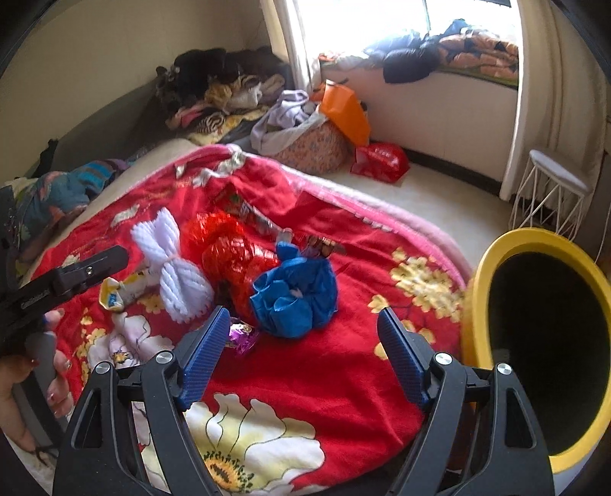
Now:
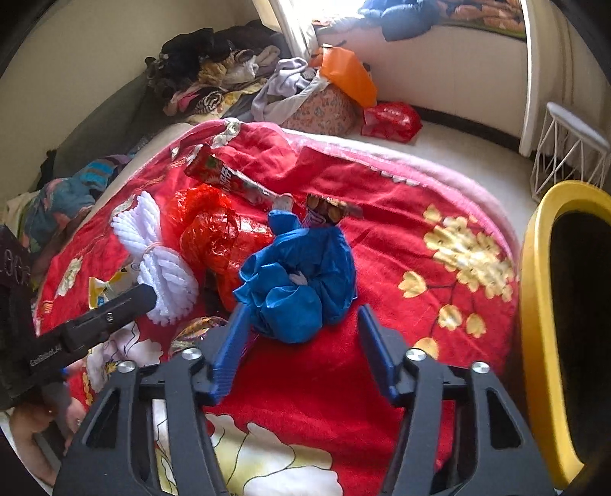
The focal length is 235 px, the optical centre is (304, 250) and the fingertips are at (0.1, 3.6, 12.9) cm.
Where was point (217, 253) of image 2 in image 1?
[236, 269]
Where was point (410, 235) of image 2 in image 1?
[380, 269]
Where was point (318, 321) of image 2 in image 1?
[309, 324]
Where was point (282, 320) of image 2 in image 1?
[284, 320]
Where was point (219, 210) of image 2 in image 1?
[237, 236]
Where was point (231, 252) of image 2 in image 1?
[247, 269]
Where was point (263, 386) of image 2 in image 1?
[264, 371]
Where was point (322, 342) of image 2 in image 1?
[311, 339]
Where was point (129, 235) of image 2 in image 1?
[149, 244]
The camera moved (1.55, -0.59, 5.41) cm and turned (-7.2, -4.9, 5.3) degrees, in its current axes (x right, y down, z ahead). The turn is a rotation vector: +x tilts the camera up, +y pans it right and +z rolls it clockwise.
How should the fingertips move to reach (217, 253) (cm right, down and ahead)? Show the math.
Match in image 1: (236, 269)
Lens distortion: small
Corrected for the turn = (236, 269) rotated by (7.2, 4.9, -5.3) degrees = (258, 244)
Parallax in x = 258 - 217 = 41 px
Pixels from centre = 258 - 304 = -46 px
Depth = (focal length × move right - pixels from centre × move ahead) / parallax = (235 × 1.55 - (-46) × 5.41) / 41 = (364.25 - (-248.86)) / 41 = 613.11 / 41 = 15.0 cm
Right of the camera ≈ -5.8 cm
Down from the camera ≈ 0.2 cm
From the fingertips = (right, down, depth) - fingertips = (-5.8, 0.2, 15.0) - (0.1, 3.6, 12.9) = (-5.9, -3.4, 2.1) cm
Between the fingers? no
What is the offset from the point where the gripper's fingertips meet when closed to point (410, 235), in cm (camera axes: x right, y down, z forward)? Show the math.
Match in image 1: (380, 269)
Lens distortion: small
Corrected for the turn = (380, 269) rotated by (7.2, 4.9, -5.3) degrees = (403, 231)
Parallax in x = 403 - 410 = -7 px, too small to triangulate
Estimated depth ≈ 15.6 cm
Right of the camera ≈ 7.6 cm
Down from the camera ≈ -1.1 cm
From the fingertips = (right, down, depth) - fingertips = (7.6, -1.1, 15.6) - (0.1, 3.6, 12.9) = (7.5, -4.7, 2.7) cm
Between the fingers? no
